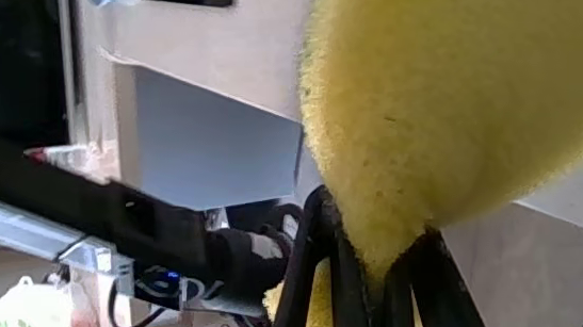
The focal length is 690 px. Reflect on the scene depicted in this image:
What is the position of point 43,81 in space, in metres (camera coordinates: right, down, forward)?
(-0.520, -0.169, 1.462)

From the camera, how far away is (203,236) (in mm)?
662

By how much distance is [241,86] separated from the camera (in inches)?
31.77

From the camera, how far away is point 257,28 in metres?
0.76

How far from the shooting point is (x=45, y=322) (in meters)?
1.69

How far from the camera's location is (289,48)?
702 mm

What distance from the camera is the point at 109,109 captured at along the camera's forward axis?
1.32 metres

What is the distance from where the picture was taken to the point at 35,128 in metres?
1.48

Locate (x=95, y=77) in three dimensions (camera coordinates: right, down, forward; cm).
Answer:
(-39.0, -16.9, 138.9)

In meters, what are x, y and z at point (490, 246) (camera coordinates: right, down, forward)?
(0.506, 0.212, 1.726)

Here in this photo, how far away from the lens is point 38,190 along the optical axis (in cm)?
53.3

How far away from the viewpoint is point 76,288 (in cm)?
172.7
